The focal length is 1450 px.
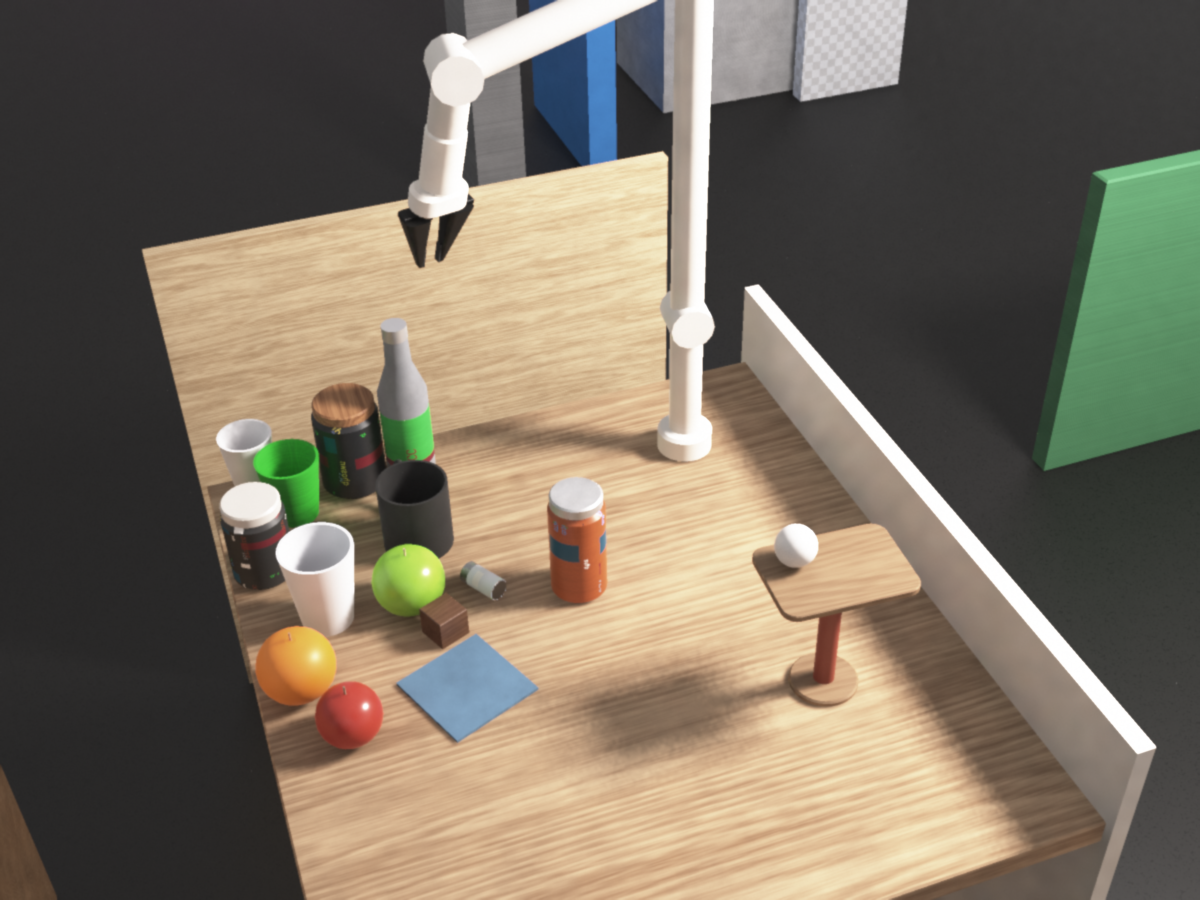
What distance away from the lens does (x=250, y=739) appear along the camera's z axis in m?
2.397

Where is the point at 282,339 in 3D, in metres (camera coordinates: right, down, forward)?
(-0.465, -0.162, 2.118)

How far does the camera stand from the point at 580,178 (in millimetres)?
2134

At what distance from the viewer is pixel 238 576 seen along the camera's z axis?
5.427 ft

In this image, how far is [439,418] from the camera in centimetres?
230.3

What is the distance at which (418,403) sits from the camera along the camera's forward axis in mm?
1718

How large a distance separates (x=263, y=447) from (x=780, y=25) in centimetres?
288.7

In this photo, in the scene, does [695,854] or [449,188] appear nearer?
[695,854]

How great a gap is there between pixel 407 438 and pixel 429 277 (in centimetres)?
47.1

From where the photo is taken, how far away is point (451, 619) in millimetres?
1569

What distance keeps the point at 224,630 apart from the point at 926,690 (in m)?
1.481

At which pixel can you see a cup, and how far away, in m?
(323, 589), 1.549 m

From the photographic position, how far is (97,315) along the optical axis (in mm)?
3425

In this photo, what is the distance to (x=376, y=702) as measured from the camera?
4.798 feet

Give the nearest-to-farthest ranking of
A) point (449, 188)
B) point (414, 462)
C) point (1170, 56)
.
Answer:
point (449, 188)
point (414, 462)
point (1170, 56)

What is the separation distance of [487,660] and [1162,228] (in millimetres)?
1668

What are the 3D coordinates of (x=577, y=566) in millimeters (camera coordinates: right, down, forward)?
(-25, 128, 1594)
